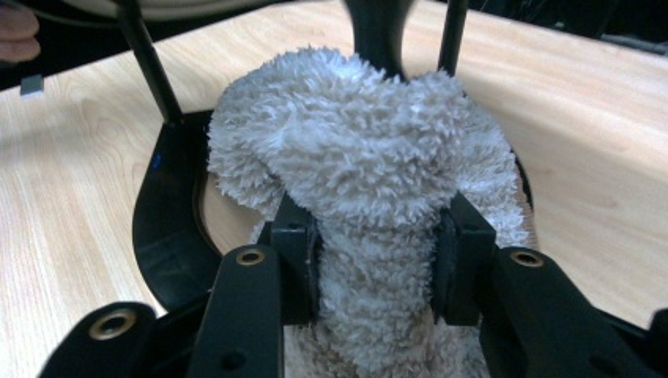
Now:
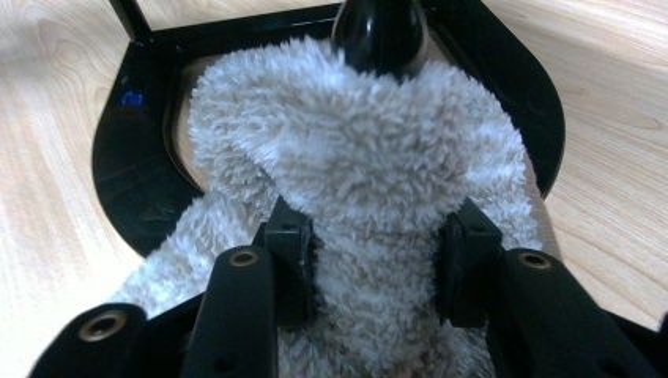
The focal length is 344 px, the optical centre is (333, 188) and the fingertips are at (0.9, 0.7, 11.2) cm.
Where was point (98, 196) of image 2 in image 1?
[137, 263]
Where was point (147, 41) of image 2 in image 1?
[178, 122]
